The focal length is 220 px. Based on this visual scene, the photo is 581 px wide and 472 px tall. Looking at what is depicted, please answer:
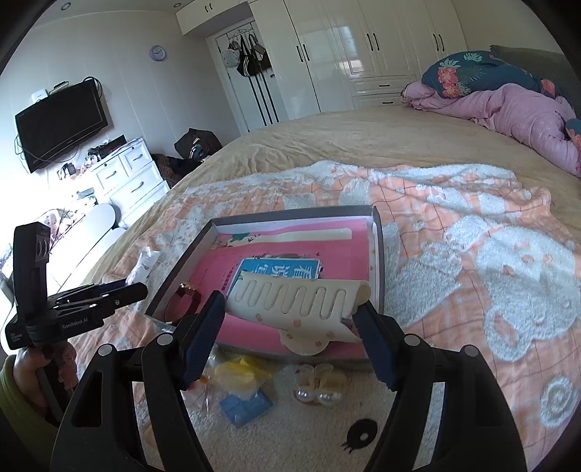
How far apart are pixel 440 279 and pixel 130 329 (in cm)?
45.8

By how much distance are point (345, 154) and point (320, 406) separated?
63.3cm

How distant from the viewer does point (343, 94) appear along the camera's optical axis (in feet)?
6.76

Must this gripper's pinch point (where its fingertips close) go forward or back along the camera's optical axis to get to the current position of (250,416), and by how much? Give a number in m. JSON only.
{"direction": "forward", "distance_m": 0.020}

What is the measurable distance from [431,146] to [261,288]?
70.5cm

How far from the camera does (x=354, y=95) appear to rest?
203.7cm

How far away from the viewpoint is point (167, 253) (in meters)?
0.44

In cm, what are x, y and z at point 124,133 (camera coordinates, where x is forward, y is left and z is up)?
(137.7, 142.0, 91.7)

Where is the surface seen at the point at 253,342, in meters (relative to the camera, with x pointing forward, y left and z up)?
(0.232, 0.040, -0.118)

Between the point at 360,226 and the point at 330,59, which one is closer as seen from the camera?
the point at 360,226

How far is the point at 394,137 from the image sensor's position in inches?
26.65

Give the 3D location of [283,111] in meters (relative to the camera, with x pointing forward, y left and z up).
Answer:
(2.895, 0.077, 1.868)

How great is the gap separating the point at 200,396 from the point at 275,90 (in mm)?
3410

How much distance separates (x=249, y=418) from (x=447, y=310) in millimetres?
222

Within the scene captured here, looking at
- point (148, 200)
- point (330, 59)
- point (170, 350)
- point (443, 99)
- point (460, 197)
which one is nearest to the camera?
point (170, 350)

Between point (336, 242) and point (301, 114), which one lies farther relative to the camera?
point (301, 114)

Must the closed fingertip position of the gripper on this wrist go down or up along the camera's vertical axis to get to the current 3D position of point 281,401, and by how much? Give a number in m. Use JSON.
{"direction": "down", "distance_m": 0.119}

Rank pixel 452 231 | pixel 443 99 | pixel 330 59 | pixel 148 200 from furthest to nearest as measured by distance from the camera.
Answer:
pixel 330 59, pixel 148 200, pixel 443 99, pixel 452 231

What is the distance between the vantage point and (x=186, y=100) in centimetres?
206.9

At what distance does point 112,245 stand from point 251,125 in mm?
3106

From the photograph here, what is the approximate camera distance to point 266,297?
0.11 m

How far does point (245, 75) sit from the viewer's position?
8.344 ft

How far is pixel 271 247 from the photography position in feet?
1.17

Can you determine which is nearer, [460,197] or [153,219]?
[460,197]

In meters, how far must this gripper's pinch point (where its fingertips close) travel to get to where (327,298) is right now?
0.04

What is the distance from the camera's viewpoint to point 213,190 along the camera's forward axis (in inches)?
26.26

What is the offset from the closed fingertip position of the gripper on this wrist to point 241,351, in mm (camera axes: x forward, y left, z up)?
(70, 48, -76)
